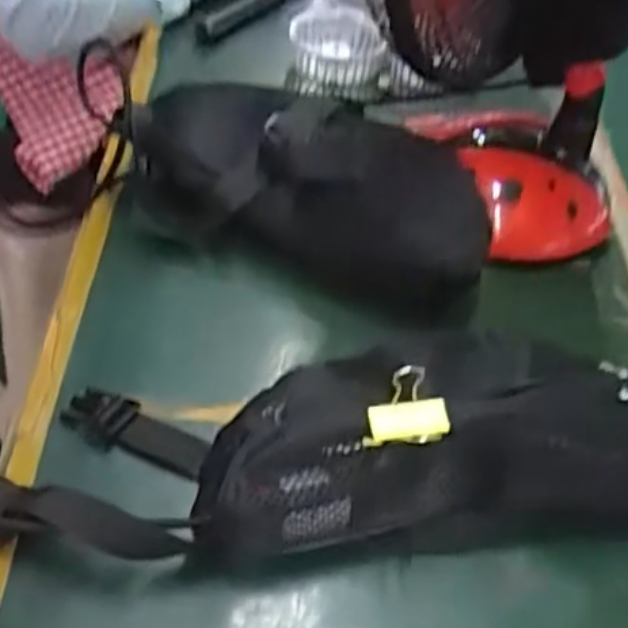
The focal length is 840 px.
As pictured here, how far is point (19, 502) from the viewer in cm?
42.4

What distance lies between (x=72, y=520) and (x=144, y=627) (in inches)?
2.58

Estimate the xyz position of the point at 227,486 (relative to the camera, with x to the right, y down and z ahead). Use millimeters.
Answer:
(-44, 88, 420)

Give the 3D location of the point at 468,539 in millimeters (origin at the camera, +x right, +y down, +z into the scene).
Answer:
(86, 125, 454)

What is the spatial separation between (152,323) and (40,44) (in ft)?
1.178

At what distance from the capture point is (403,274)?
0.580m

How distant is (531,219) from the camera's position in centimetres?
65.9

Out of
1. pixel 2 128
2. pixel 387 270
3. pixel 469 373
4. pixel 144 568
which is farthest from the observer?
pixel 2 128

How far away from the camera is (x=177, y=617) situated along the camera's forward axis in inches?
16.39

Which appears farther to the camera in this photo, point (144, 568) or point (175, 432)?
point (175, 432)

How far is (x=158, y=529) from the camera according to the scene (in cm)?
41.5

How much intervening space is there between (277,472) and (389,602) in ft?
0.295

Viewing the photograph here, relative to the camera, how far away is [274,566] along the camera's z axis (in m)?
0.427

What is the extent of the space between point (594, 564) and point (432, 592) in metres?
0.094

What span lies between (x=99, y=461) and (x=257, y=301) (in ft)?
0.539

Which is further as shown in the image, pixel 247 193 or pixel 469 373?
pixel 247 193

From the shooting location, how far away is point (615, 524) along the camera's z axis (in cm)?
46.7

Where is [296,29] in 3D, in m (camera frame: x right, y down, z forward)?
(-0.016, -0.253, 0.818)

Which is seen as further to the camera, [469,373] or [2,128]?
[2,128]

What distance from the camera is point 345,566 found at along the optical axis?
437mm

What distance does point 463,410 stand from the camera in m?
0.437

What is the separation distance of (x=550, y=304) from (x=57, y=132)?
0.538 m

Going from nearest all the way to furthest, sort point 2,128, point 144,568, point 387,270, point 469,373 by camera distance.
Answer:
1. point 144,568
2. point 469,373
3. point 387,270
4. point 2,128
